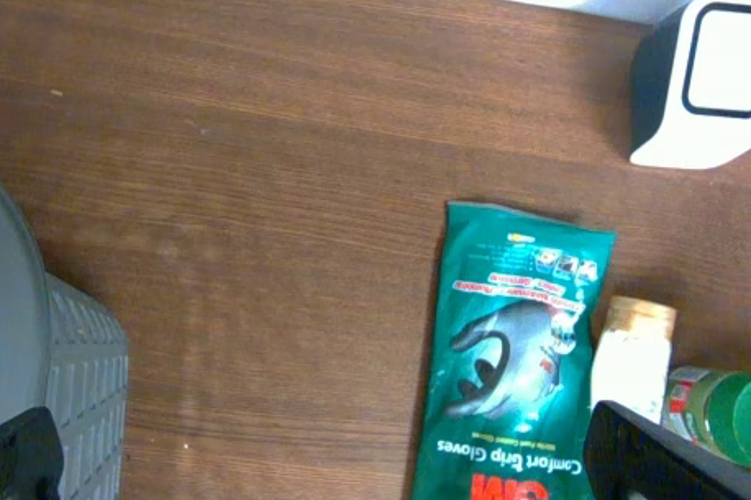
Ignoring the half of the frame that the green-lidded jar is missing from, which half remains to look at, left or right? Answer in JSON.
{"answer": "right"}
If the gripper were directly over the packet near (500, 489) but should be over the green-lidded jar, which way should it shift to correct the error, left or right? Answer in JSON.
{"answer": "right"}
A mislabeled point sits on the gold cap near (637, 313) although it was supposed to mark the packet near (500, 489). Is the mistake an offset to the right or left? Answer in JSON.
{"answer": "right"}
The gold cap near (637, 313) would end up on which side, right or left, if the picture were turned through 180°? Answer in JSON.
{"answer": "left"}
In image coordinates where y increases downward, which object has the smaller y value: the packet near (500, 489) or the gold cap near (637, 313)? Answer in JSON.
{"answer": "the gold cap"}
